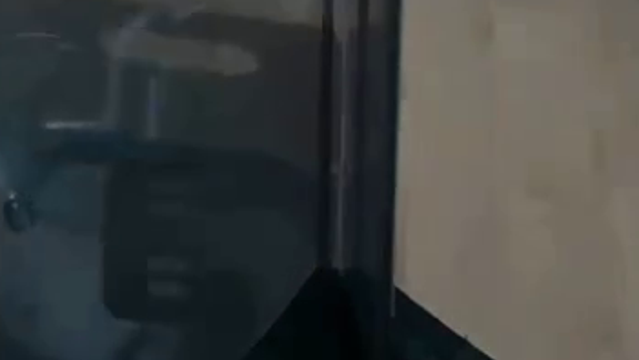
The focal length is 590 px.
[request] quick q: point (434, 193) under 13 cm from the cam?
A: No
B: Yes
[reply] A
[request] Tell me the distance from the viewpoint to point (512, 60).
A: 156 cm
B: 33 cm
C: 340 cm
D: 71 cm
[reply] B
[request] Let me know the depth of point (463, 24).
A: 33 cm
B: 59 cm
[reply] A
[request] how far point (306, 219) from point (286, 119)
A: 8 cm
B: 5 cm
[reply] B
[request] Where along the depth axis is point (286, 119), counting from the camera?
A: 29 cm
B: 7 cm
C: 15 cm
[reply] A
